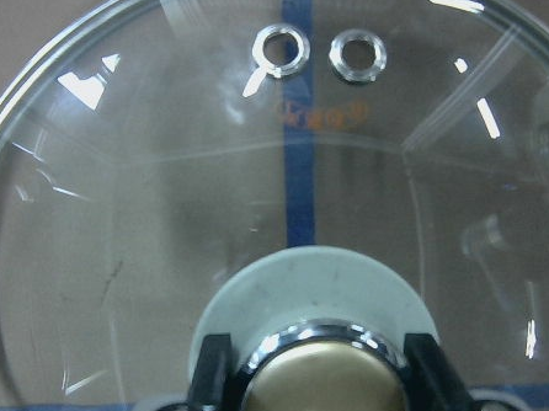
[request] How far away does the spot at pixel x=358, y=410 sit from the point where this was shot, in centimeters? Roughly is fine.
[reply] The camera is 13cm from the spot at pixel x=358, y=410.
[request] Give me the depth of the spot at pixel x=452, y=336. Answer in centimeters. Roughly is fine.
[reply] 21cm.
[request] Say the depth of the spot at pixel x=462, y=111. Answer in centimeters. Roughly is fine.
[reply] Its depth is about 20cm.
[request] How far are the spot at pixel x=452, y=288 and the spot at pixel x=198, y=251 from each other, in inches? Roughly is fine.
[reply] About 4in, straight-line.
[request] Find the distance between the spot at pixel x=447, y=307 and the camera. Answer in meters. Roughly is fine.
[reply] Maybe 0.21m.
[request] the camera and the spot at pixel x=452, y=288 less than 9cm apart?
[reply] no
